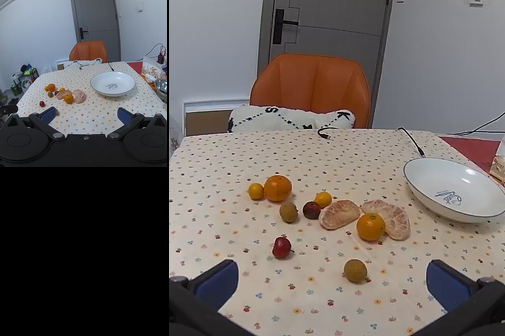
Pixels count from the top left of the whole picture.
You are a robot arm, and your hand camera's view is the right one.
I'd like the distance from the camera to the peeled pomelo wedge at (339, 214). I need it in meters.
0.406 m

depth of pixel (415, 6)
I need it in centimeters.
158.5 cm

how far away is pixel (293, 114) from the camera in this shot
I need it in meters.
1.073 m

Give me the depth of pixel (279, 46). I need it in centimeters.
172.9 cm

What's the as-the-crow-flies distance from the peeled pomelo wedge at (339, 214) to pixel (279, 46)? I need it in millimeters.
1628 mm

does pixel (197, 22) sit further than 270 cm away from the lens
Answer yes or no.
no

